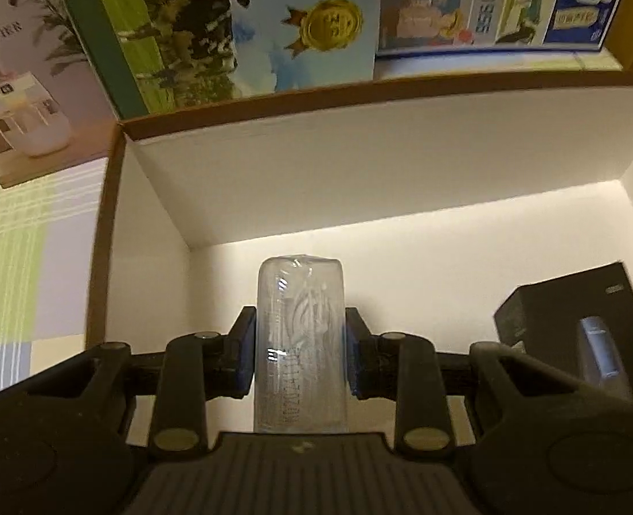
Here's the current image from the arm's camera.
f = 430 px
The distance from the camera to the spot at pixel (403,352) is 9.7 cm.
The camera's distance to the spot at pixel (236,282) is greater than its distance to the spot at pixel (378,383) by 15.8 cm.
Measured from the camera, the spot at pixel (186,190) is 21.9 cm away.
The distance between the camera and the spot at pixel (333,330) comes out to 13.8 cm.
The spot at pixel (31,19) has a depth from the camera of 18.9 cm.
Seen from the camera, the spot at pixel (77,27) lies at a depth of 20.8 cm.
